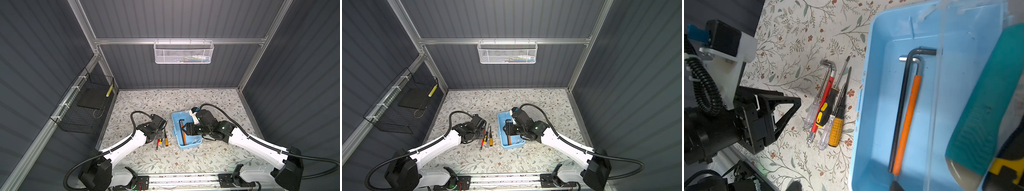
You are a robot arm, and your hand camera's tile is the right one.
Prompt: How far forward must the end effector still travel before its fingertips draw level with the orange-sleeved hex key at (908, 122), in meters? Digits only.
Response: 0.144

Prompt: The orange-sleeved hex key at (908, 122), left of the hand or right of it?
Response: right

